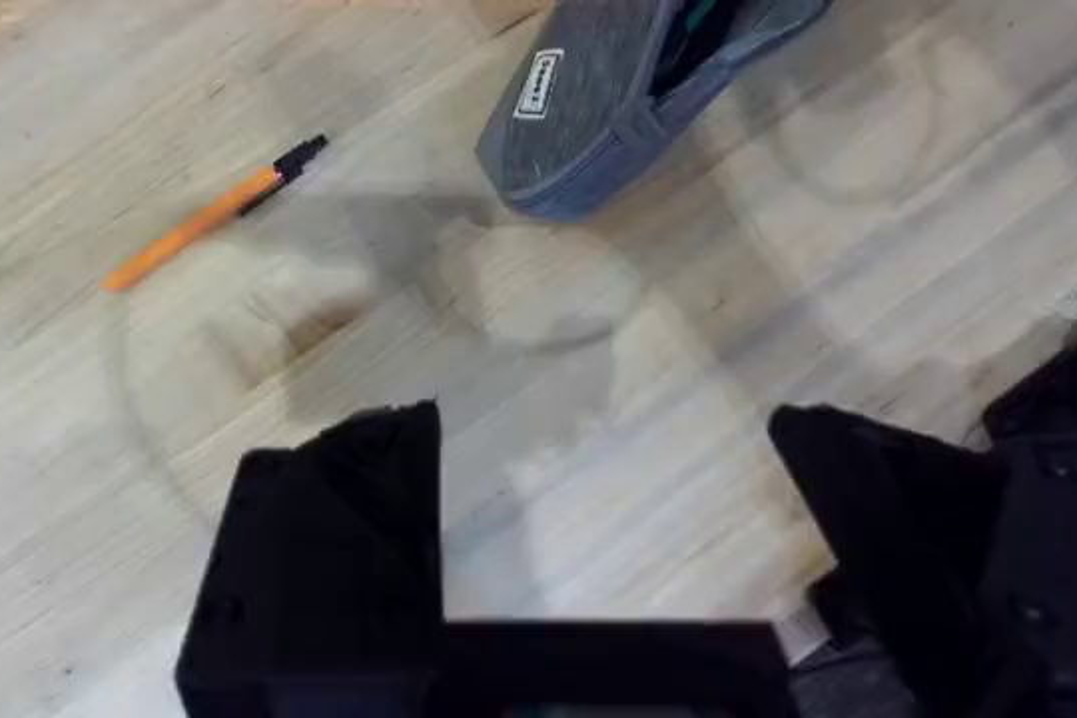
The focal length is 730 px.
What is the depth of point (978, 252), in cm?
48.5
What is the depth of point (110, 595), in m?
0.42
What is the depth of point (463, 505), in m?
0.45
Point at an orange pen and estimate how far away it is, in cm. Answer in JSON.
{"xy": [264, 182], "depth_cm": 40.3}
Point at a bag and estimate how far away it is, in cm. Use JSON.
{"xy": [633, 62], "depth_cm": 34.3}
